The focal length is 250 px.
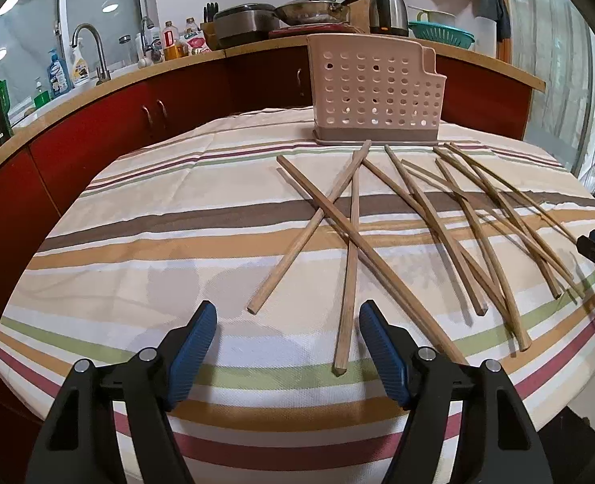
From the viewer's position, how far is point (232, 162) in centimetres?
28.7

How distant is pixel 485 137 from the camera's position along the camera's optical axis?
349 mm

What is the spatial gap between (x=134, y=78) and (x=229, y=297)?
0.743 metres

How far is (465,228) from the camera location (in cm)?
17.4

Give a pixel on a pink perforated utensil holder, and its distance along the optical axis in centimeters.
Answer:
(375,97), 25.7 centimeters

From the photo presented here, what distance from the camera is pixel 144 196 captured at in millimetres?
252

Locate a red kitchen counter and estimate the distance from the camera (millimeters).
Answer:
(100, 115), 442 millimeters

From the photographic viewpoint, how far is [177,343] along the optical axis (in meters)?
0.079

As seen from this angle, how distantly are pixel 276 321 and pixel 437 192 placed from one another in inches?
7.61

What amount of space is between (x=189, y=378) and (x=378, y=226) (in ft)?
0.529

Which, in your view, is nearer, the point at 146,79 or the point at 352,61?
the point at 352,61

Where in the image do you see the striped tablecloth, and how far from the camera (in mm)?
(149,240), 192 mm

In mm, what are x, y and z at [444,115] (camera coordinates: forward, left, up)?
(587, -452, 383)

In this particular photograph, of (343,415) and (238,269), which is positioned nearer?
(343,415)

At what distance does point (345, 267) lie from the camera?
0.516 ft

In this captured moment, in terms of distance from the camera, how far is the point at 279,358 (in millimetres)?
117

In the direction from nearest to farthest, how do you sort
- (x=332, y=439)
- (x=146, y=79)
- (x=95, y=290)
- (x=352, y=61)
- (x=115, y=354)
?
1. (x=332, y=439)
2. (x=115, y=354)
3. (x=95, y=290)
4. (x=352, y=61)
5. (x=146, y=79)

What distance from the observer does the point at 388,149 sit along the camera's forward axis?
0.280m

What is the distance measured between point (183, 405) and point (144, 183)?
0.930 feet

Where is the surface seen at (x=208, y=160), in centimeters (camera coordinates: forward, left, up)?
(29.8, 11.6, 10.7)

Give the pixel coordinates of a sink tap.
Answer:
(100, 49)
